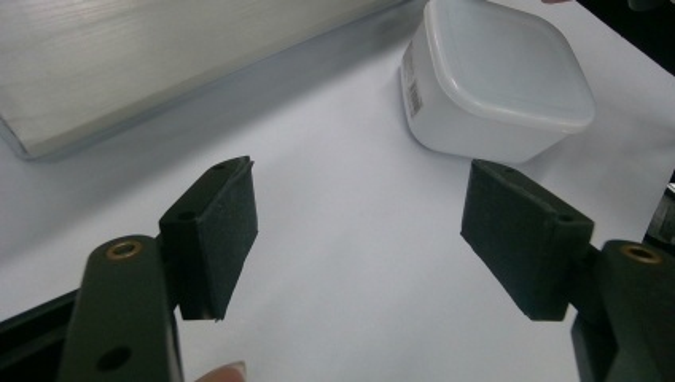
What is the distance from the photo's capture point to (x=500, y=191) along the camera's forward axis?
9.3 centimetres

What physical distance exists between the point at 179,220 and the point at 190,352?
0.405ft

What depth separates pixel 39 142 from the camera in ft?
0.582

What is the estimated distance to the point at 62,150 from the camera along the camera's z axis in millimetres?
191

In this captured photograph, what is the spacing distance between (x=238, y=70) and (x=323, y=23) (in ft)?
0.279

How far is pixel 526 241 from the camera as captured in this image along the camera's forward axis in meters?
0.083

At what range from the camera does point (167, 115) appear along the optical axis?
0.717 feet

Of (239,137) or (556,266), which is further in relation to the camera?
(239,137)

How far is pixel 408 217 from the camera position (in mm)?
234

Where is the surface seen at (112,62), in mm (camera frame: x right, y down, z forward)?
(-137, -78, 209)

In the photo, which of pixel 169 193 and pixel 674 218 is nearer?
pixel 169 193

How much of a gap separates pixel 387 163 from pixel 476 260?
0.298ft

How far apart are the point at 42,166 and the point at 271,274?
0.136 meters

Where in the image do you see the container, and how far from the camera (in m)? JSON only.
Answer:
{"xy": [499, 75], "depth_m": 0.225}

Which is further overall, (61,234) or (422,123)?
(422,123)

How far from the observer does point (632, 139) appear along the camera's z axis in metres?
0.350

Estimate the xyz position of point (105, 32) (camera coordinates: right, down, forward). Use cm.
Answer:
(-14.6, -10.0, 21.7)

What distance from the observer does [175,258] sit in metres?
0.074
